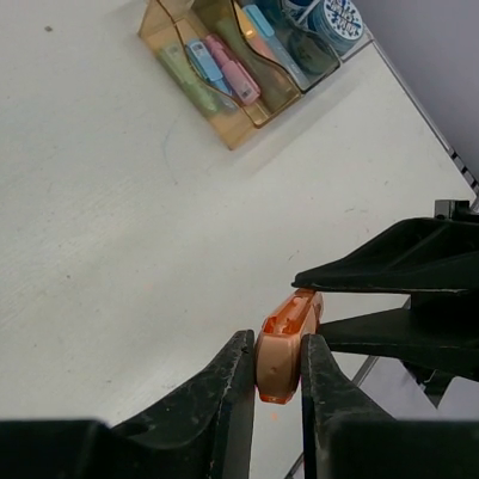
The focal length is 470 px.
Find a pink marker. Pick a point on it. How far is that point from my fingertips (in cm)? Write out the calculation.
Where the fingertips would meet: at (280, 344), depth ≈ 14.9 cm
Pink marker: at (246, 88), depth ≈ 52.2 cm
Ahead = object depth - fingertip depth = 52.2 - 14.9 = 37.3 cm
Right of the fingertips ≈ -5.1 cm
Down from the fingertips ≈ -24.3 cm
Distance = √(ahead² + right² + down²) = √(37.3² + (-5.1)² + (-24.3)²) = 44.8 cm
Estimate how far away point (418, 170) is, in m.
0.69
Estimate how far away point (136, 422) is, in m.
0.08
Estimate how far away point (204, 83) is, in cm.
50.3
